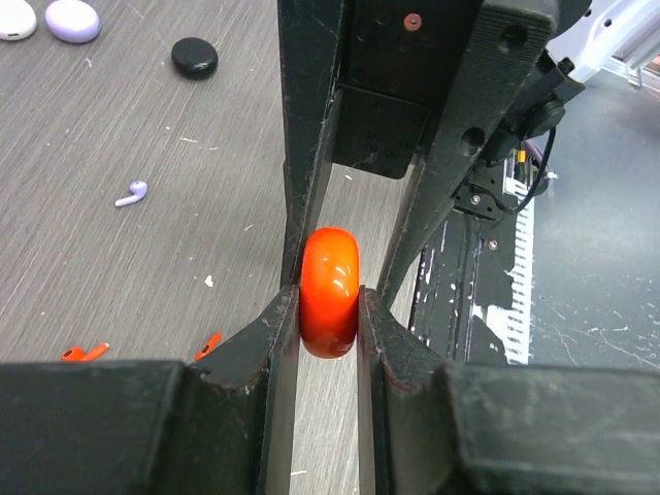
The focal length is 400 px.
Tell me the distance between the camera and pixel (231, 256). Use cm. No need to be exact. Don't use digits. Thirty-eight centimetres.
In terms of depth, which comes first from the camera: pixel (18, 64) or pixel (570, 159)? Pixel (18, 64).
Measure the straight-line distance from pixel (158, 152) to pixel (570, 159). Use cm. No need to be exact. Don't use digits. Fifty-one centimetres.
Depth-wise, which is further back, pixel (84, 166) or pixel (319, 234)? Pixel (84, 166).
What's the camera depth reading for pixel (83, 96) in cm? No need to be exact. Don't use digits. Forty centimetres.
